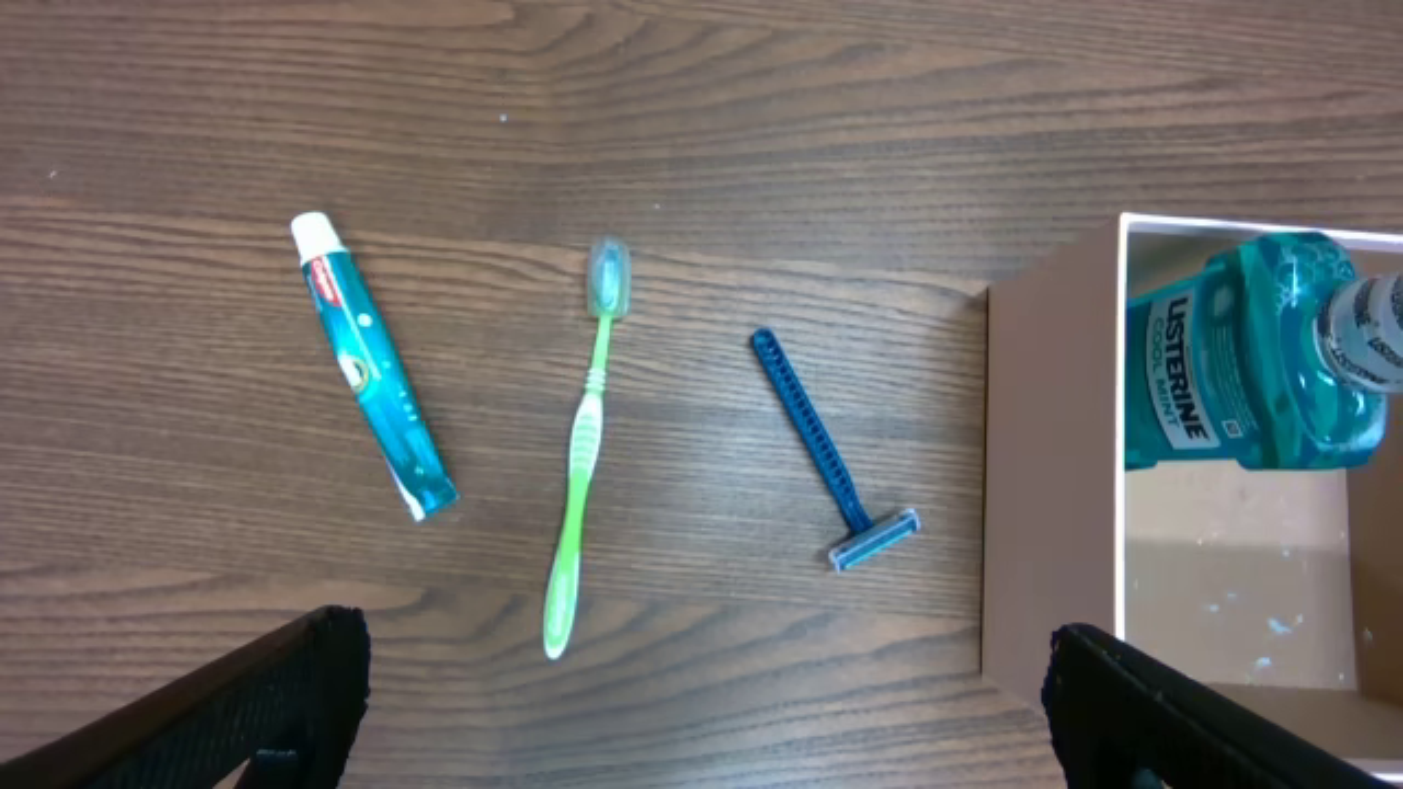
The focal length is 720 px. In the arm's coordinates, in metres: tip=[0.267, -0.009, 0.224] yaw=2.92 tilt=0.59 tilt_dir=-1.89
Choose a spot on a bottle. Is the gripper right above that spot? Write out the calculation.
Bottle: at (1263, 342)
Where the gripper would land: (666, 534)
Error right in the image: about 0.181 m
Error up in the image: about 0.067 m
Image right, in the arm's axes = (cos(yaw), sin(yaw)) = (cos(2.92), sin(2.92)) = (-0.976, 0.220)
Image up, in the arm's axes = (-sin(yaw), cos(yaw)) = (-0.220, -0.976)
Move = error right * image right + error up * image up = 0.181 * (-0.976, 0.220) + 0.067 * (-0.220, -0.976) = (-0.191, -0.026) m
Target = tip + move = (0.267, -0.009) + (-0.191, -0.026) = (0.076, -0.035) m
Length of the move = sqrt((-0.191)^2 + (-0.026)^2) = 0.193 m
Lined up (within 0.02 m)? 0.193 >= 0.02, so no
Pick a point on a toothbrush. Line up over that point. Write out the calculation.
Toothbrush: at (606, 294)
Where the gripper would land: (666, 534)
Error right in the image: about -0.030 m
Error up in the image: about 0.105 m
Image right, in the arm's axes = (cos(yaw), sin(yaw)) = (cos(2.92), sin(2.92)) = (-0.976, 0.220)
Image up, in the arm's axes = (-sin(yaw), cos(yaw)) = (-0.220, -0.976)
Move = error right * image right + error up * image up = -0.030 * (-0.976, 0.220) + 0.105 * (-0.220, -0.976) = (0.006, -0.109) m
Target = tip + move = (0.267, -0.009) + (0.006, -0.109) = (0.273, -0.118) m
Length of the move = sqrt(0.006^2 + (-0.109)^2) = 0.109 m
Lined up to begin with (within 0.02 m)? 0.109 >= 0.02, so no
